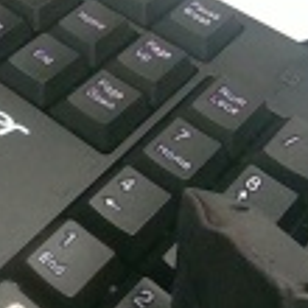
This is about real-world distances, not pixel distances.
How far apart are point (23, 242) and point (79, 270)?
0.014 metres

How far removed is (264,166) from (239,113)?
1.5 cm

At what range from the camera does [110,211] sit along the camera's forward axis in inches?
5.02

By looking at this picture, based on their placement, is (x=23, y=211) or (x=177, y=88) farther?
(x=177, y=88)

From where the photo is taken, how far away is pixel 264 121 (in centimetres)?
15.5

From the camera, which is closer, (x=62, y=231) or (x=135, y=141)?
(x=62, y=231)

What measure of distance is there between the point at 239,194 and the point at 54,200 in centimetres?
3.9

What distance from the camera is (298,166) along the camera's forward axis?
144 millimetres

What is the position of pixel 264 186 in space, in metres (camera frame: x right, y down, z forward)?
(0.022, 0.007, 0.139)

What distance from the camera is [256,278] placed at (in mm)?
78

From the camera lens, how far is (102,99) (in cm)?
14.6

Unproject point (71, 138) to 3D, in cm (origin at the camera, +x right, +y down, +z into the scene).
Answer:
(-1.9, -0.4, 14.2)

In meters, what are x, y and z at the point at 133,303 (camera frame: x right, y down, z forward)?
(-0.004, 0.028, 0.115)

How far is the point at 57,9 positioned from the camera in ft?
0.542

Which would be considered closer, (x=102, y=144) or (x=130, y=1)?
(x=102, y=144)

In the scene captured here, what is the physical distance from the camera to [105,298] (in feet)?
0.392

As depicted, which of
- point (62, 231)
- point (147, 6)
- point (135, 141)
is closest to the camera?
point (62, 231)

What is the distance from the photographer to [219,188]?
0.460ft

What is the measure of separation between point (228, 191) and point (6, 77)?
0.195 ft

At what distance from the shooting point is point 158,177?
13.7cm

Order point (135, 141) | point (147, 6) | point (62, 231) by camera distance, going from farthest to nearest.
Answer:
point (147, 6) → point (135, 141) → point (62, 231)

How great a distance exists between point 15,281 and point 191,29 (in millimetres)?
84
